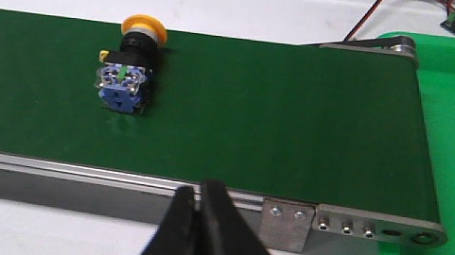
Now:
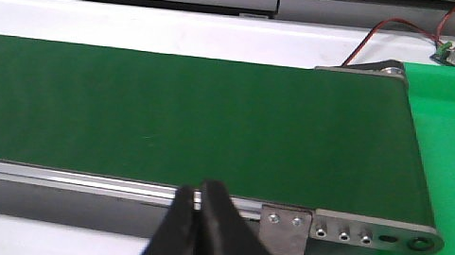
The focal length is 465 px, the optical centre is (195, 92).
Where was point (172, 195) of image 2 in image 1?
[171, 190]
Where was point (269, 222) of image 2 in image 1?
[270, 215]
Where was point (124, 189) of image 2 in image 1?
[123, 180]
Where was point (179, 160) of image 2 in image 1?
[178, 149]
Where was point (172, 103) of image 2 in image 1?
[171, 85]
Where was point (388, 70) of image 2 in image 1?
[397, 48]
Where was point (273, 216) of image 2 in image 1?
[275, 209]
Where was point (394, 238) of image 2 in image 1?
[398, 232]
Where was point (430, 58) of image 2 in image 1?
[441, 25]
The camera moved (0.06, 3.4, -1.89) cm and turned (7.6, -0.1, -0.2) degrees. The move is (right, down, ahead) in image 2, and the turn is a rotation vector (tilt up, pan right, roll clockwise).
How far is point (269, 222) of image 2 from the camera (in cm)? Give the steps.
In image 1: (270, 215)
Lens distortion: small
Without the rotation = (270, 215) rotated by (-7.6, 0.1, 0.2) degrees = (274, 284)
Disparity in y = 284 − 222 = 62 px
Pixels from centre = 284 − 92 = 192 px
Depth = (focal length × move down − pixels from centre × move ahead) ÷ disparity = (465 × 3.4 − 192 × (-1.89)) ÷ 62 = (1581 − (-362.88)) ÷ 62 = 1943.88 ÷ 62 = 31.4 cm
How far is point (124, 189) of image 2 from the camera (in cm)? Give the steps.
In image 1: (123, 180)
Lens distortion: small
Without the rotation = (123, 180) rotated by (-7.6, 0.1, 0.2) degrees = (121, 246)
Disparity in y = 246 − 189 = 57 px
Pixels from centre = 246 − 92 = 154 px
Depth = (focal length × move down − pixels from centre × move ahead) ÷ disparity = (465 × 3.4 − 154 × (-1.89)) ÷ 57 = (1581 − (-291.06)) ÷ 57 = 1872.06 ÷ 57 = 32.8 cm
